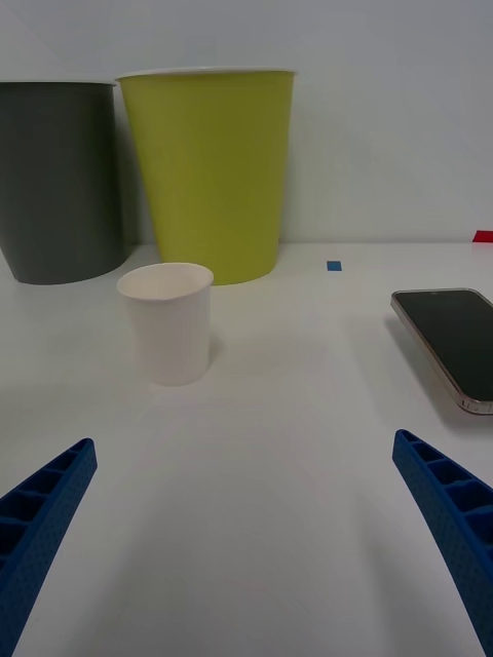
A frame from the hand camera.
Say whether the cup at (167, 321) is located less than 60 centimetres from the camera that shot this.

yes

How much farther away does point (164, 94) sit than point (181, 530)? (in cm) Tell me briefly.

Depth difference is 17.5 centimetres.

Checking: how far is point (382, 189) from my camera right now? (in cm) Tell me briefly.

Looks like 59.2 centimetres.

